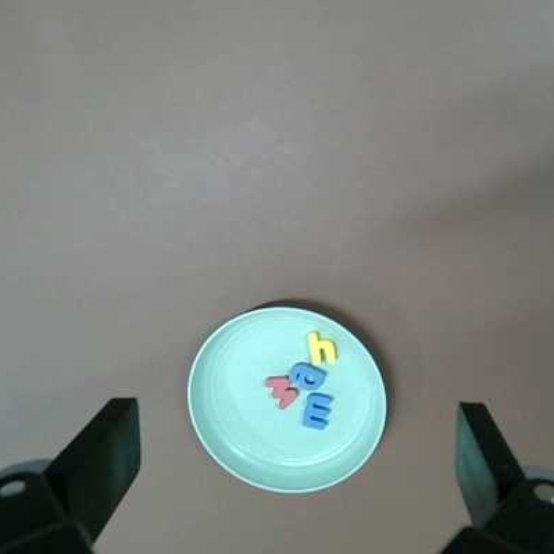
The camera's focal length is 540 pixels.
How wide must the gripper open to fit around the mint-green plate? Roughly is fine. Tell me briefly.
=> Width-wise, the mint-green plate comes in at 20 centimetres.
